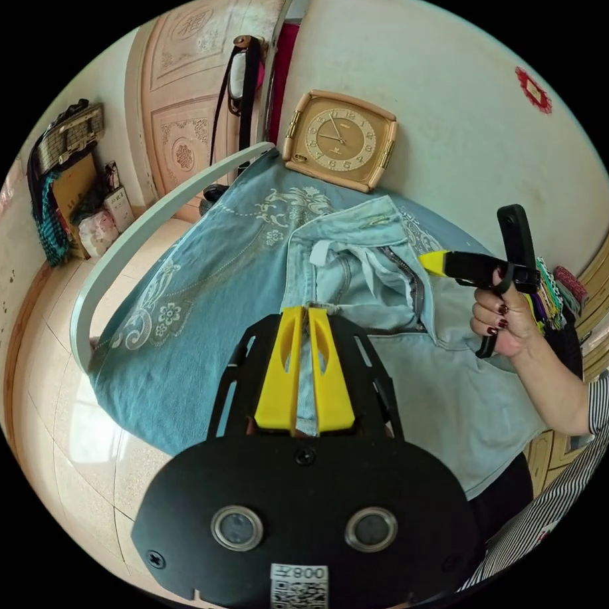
Operator: In this picture, how far from the camera is the point at (176,439)? Measure in millimeters. Format: JSON
Robot: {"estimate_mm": 201}
Operator: Does the point at (142,362) appear closer to the camera than the point at (327,158) in this picture? Format: JSON
Robot: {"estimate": true}
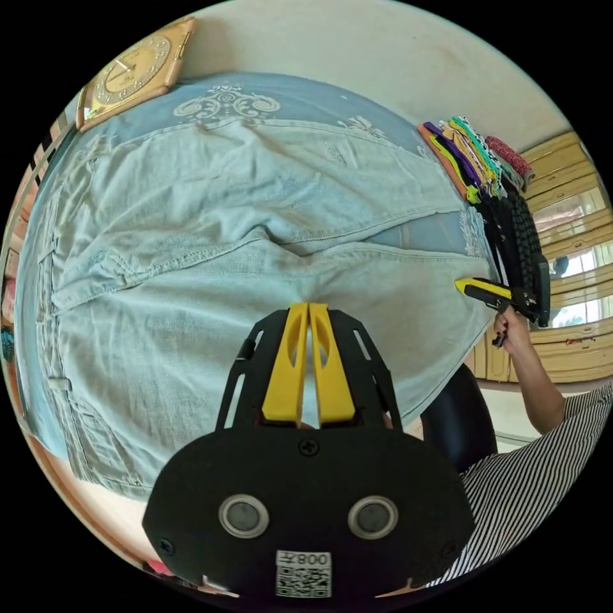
Operator: In this picture, how far from the camera is the point at (345,451)? Measure in millimeters. Format: JSON
Robot: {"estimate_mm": 45}
